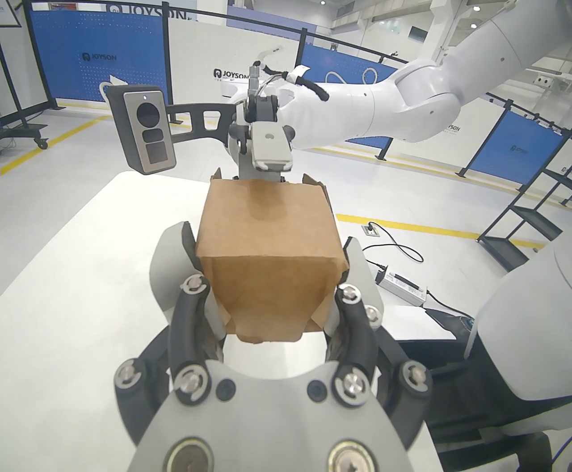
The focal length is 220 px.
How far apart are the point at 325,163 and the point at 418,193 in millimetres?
1123

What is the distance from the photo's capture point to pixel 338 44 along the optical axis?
226.1 centimetres

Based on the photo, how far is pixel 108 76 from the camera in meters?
2.306

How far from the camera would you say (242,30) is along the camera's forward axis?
2090 millimetres

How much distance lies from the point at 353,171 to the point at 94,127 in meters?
2.974

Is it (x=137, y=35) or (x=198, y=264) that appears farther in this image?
(x=137, y=35)

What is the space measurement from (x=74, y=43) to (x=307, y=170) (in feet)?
9.607

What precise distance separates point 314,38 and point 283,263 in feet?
10.000

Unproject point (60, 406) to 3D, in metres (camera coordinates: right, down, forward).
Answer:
(-0.226, 0.178, 0.201)

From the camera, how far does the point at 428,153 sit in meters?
3.098

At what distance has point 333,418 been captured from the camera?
0.053 m

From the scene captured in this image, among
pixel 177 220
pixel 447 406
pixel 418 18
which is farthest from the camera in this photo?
pixel 418 18

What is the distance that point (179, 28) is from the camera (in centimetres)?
205.5

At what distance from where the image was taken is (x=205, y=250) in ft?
0.307

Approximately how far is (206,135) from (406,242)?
1.842 metres

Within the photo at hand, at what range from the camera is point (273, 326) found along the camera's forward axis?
0.398 ft

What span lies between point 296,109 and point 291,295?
0.244 m

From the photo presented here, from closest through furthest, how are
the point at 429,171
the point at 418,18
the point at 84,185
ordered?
the point at 84,185 → the point at 429,171 → the point at 418,18

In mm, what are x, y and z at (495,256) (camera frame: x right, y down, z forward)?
(1911, 144, 1722)

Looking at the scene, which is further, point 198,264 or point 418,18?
point 418,18

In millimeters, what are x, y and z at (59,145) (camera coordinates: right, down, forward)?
(-1951, -858, 1807)

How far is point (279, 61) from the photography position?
2269mm

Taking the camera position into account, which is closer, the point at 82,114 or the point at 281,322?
the point at 281,322
